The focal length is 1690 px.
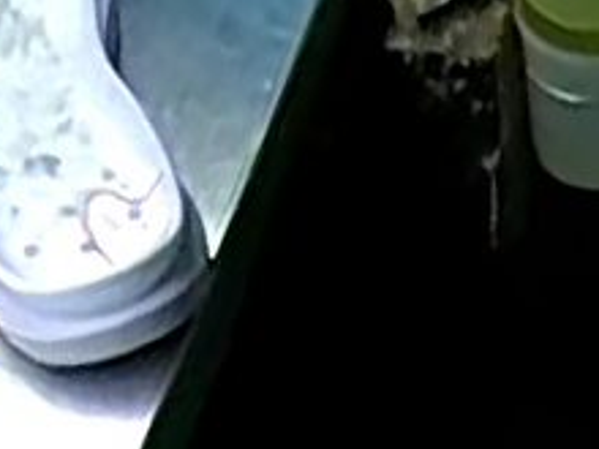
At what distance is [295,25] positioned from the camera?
2.384 ft

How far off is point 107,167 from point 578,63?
9.61 inches

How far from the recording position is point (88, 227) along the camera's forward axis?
64.6cm

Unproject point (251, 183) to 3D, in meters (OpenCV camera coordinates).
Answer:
(-0.019, -0.017, 0.701)

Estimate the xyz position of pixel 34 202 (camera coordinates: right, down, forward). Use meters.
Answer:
(-0.098, -0.008, 0.656)

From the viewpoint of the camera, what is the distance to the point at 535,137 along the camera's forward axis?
2.803 ft

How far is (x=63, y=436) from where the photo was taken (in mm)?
617

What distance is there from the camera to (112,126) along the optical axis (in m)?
0.66

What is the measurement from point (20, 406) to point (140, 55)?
0.561 ft

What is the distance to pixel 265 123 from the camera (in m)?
0.69

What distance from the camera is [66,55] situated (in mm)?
693

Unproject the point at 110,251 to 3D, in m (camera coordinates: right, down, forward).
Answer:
(-0.068, 0.010, 0.638)

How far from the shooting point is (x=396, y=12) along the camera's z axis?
78.3 centimetres

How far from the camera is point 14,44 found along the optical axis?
70.8 cm
